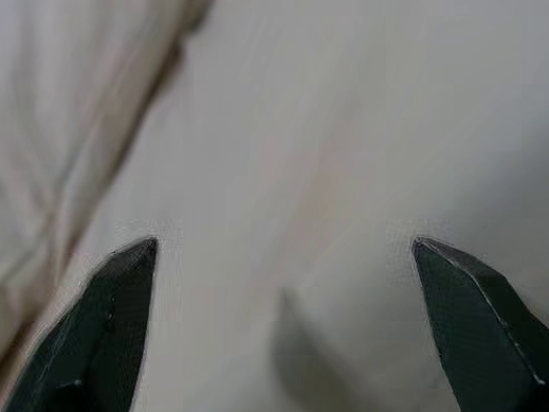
### please estimate depth for the spot at (476, 337)
1) 306 mm 2) 44 mm 3) 161 mm 4) 84 mm
4

### What depth would a depth sensor at the camera report for the spot at (162, 120)?
1) 137 mm 2) 87 mm 3) 216 mm 4) 341 mm
4

### What is the distance between the camera and the spot at (339, 355)?
1) 140 mm 2) 76 mm
1

